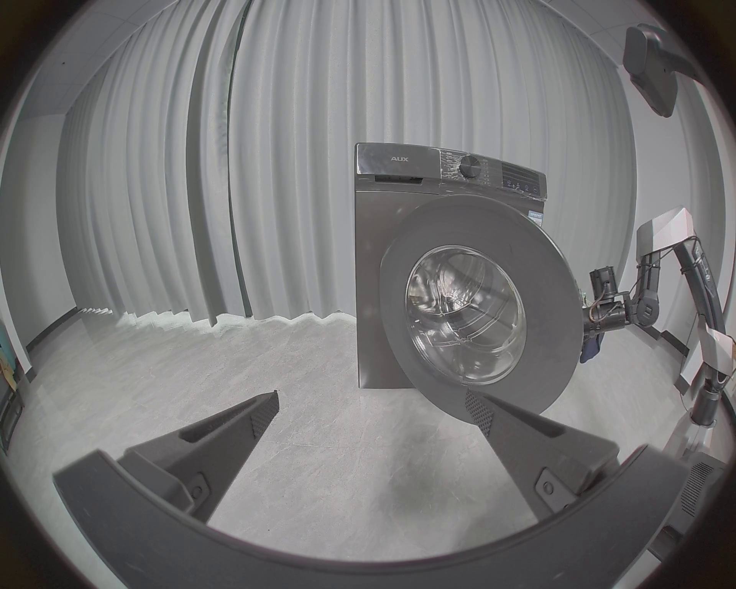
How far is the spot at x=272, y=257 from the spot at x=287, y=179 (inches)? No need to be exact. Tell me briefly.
My estimate is 17 inches.
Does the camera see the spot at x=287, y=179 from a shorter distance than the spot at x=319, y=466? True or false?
false
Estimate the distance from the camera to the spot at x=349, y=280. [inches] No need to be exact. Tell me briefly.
It's 43 inches away.
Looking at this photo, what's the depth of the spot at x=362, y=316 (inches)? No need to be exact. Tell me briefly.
Approximately 24 inches.
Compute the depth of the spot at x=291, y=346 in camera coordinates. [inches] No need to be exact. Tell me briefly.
Estimated at 40 inches.
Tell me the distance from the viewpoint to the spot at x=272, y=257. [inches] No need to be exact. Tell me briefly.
Close to 41 inches.
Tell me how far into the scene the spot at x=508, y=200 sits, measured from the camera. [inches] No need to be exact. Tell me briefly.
That's 18 inches.
